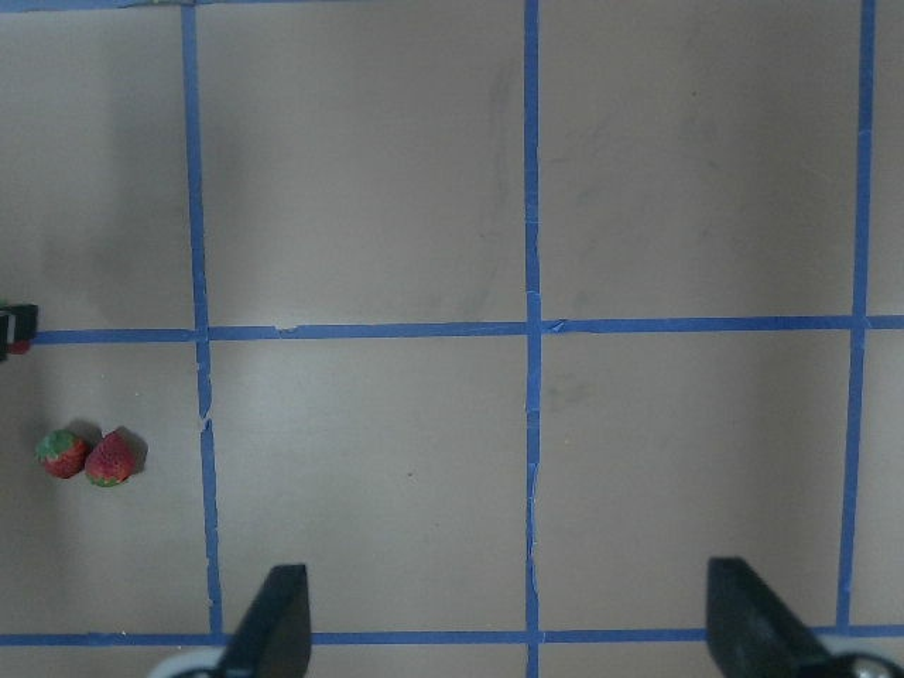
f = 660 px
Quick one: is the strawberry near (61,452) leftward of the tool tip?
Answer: Yes.
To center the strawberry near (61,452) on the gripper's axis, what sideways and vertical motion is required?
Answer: 29cm left, then 5cm down.
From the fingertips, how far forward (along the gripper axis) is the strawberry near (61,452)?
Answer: 29cm.
